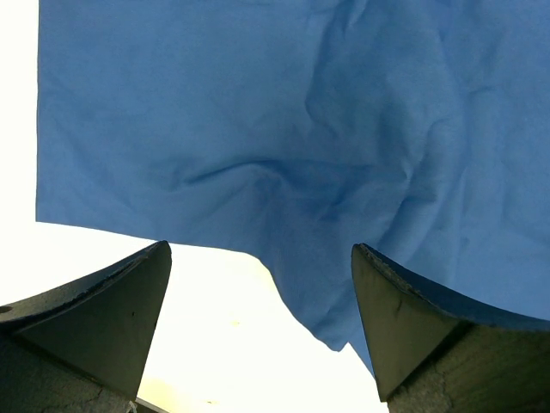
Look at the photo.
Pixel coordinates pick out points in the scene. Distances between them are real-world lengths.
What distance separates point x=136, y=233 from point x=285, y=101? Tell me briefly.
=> ~6.4 inches
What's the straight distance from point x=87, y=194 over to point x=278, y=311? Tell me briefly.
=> 7.5 inches
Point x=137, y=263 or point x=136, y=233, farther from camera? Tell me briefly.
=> Looks like point x=136, y=233.
